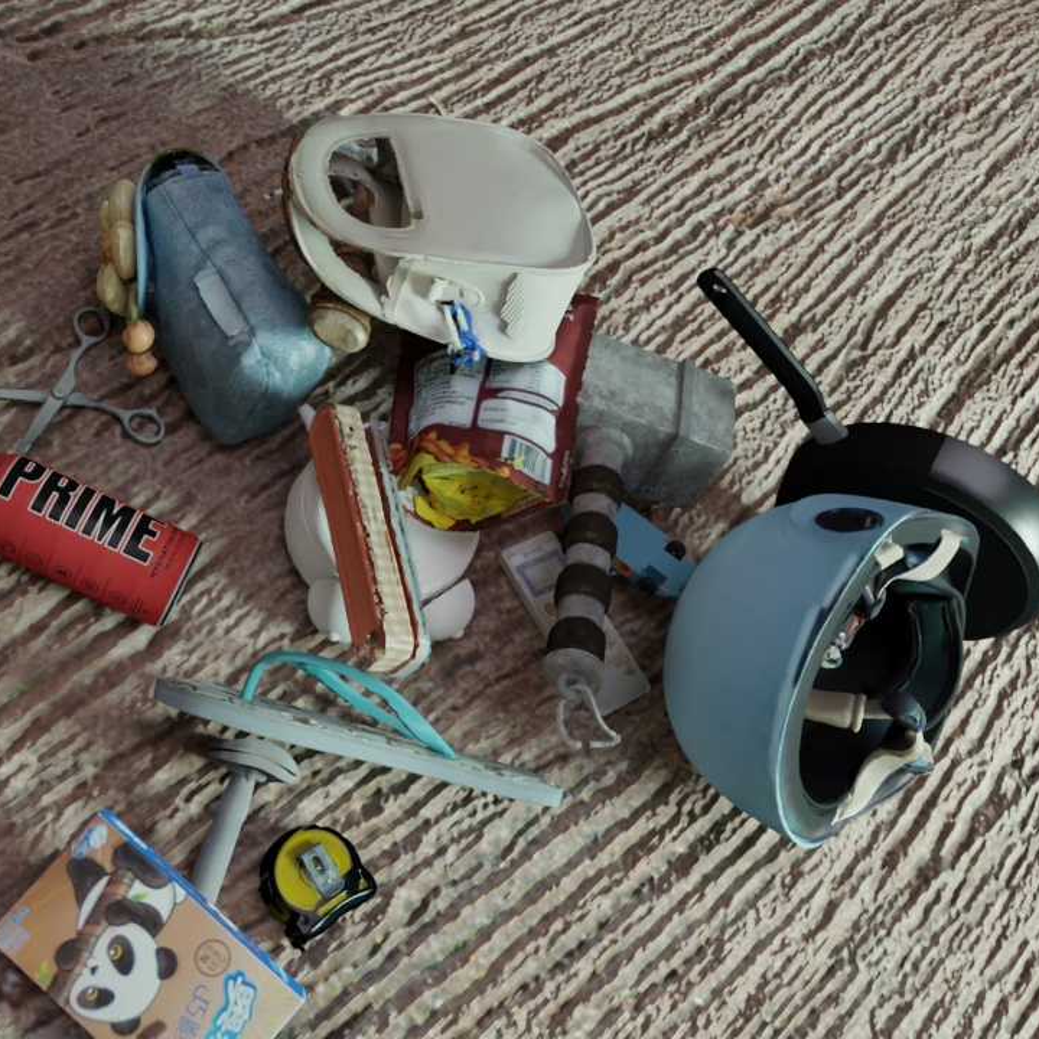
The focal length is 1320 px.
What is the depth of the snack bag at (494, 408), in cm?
87.9
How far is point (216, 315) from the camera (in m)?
0.834
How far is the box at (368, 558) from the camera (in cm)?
79.6
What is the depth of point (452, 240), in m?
0.827
